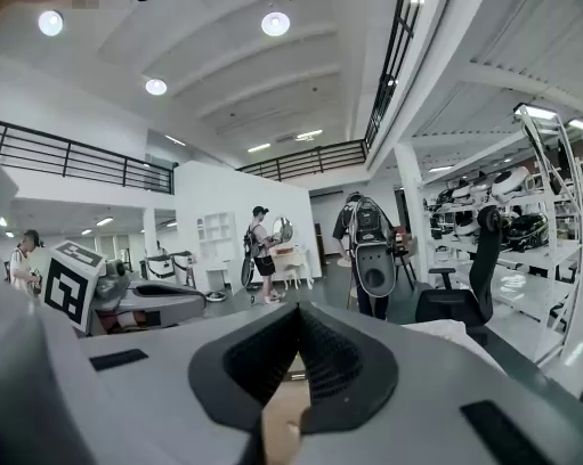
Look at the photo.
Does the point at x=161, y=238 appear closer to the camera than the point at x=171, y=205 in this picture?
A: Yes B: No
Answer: B
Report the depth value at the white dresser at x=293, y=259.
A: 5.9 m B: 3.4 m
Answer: B
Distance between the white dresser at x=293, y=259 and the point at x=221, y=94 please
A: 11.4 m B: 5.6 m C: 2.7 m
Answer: B
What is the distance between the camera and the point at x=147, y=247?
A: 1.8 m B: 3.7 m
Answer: B
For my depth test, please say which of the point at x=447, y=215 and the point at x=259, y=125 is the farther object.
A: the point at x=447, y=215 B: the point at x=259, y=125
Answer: B
